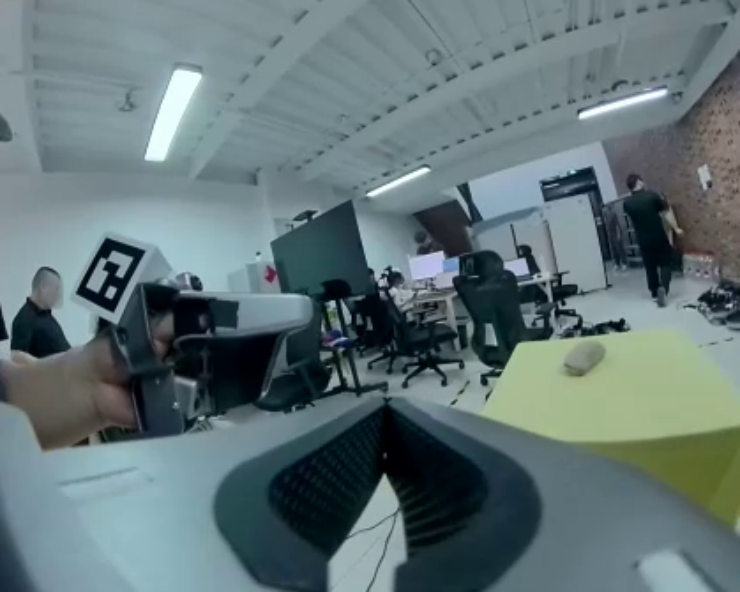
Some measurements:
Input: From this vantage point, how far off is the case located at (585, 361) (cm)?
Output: 58.7
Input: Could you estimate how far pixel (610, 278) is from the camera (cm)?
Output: 450.3
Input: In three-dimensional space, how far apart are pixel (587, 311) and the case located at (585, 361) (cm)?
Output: 351.1
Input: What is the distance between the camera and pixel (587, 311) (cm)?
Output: 307.4
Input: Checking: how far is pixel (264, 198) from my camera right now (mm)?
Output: 3371
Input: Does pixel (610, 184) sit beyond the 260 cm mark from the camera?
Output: Yes
